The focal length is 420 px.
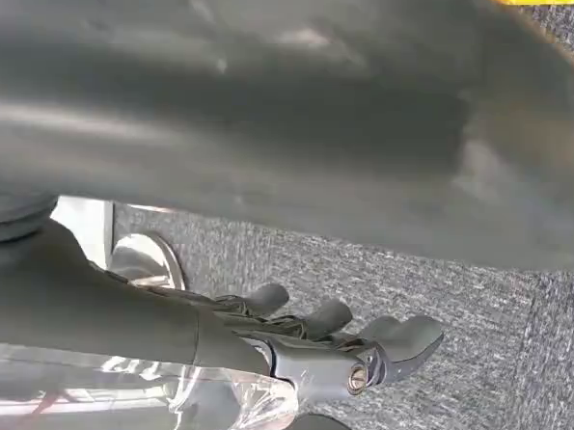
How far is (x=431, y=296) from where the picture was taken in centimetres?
62.9

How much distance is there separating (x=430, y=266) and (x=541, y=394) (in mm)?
232

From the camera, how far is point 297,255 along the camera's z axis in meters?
0.789

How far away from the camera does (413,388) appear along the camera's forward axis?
26.29 inches

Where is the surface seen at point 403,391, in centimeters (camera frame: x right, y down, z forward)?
(19.6, 29.7, 67.9)

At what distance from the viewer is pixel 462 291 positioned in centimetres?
59.7

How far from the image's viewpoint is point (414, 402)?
2.195 ft

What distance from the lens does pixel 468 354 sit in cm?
60.2

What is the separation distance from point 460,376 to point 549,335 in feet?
0.492

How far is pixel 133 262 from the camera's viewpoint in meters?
1.141

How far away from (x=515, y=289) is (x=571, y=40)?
1.087 feet

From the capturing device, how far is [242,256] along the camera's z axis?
0.883 metres

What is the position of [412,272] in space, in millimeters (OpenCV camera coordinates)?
(200, 92, 647)

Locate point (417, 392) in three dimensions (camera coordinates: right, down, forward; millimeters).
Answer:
(214, 293, 664)

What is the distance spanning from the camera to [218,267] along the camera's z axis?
933 mm
